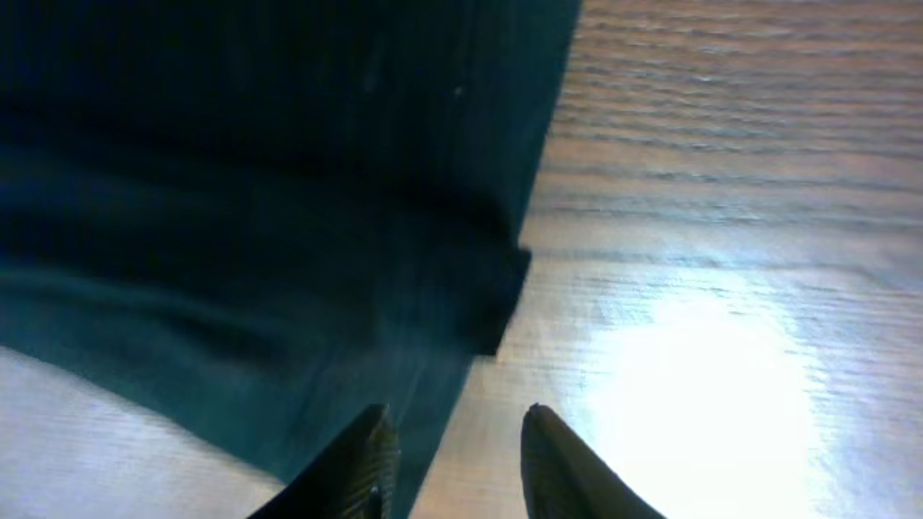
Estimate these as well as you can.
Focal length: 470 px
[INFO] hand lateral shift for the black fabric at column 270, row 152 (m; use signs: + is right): -0.04
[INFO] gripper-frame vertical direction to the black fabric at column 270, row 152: up
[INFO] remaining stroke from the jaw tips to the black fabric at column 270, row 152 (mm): 39
